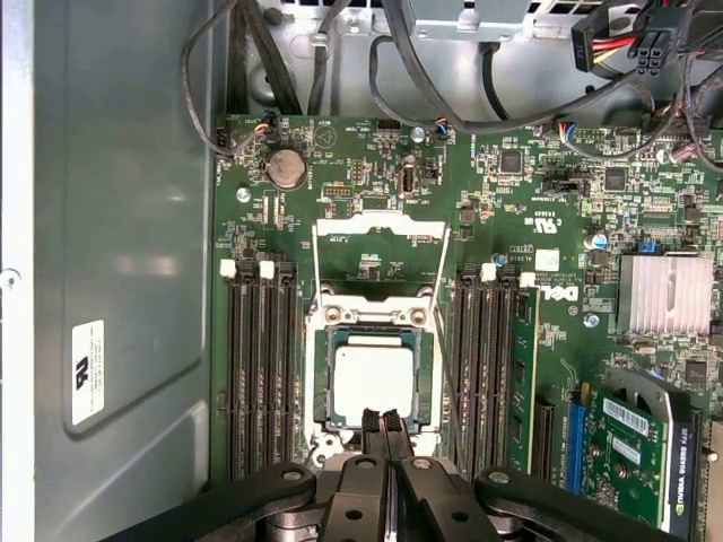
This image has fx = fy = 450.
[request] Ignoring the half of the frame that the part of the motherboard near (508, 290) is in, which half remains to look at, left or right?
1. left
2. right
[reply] 1
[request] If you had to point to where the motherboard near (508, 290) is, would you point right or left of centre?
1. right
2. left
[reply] 1
